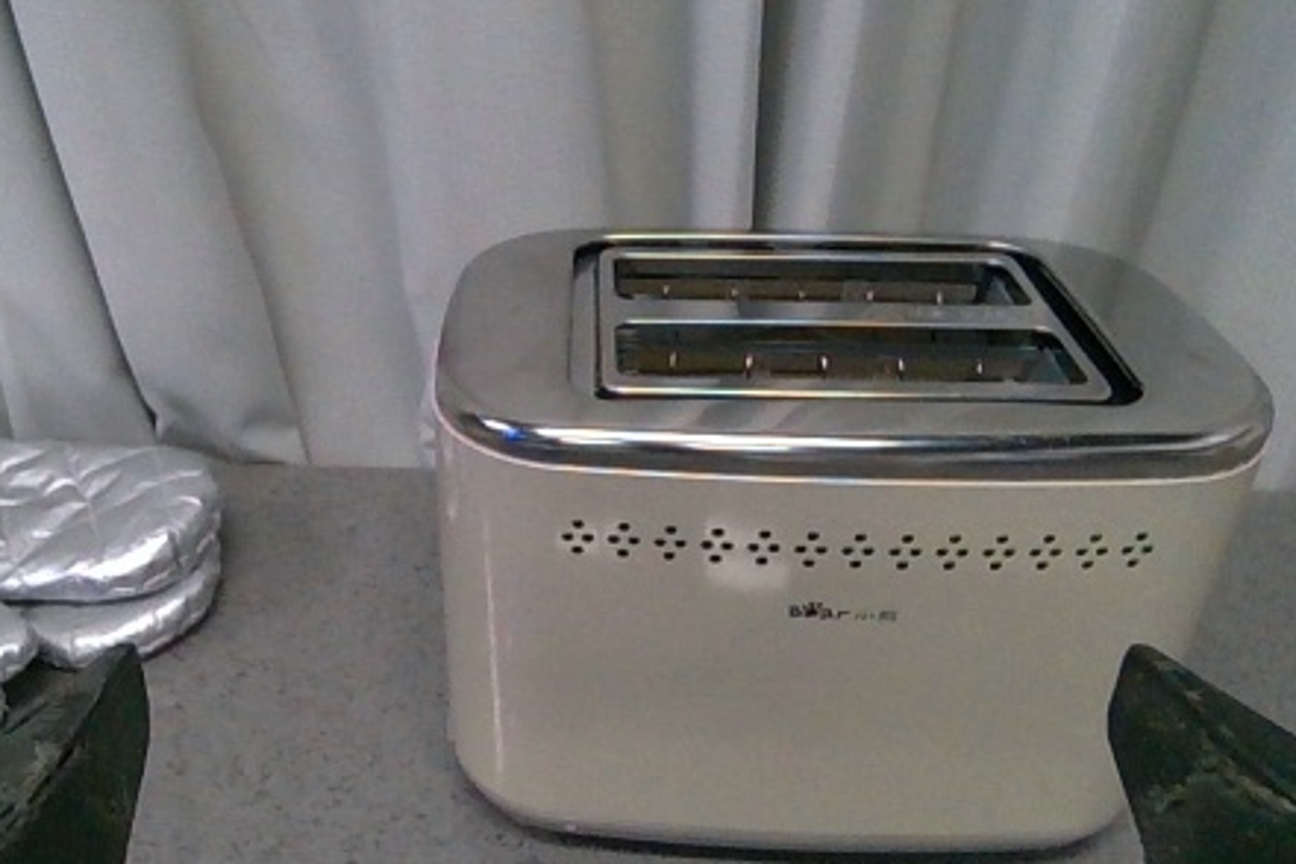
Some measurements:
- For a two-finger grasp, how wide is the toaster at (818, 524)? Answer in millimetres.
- 231 millimetres
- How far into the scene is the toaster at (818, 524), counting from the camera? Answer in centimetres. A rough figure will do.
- 33 centimetres
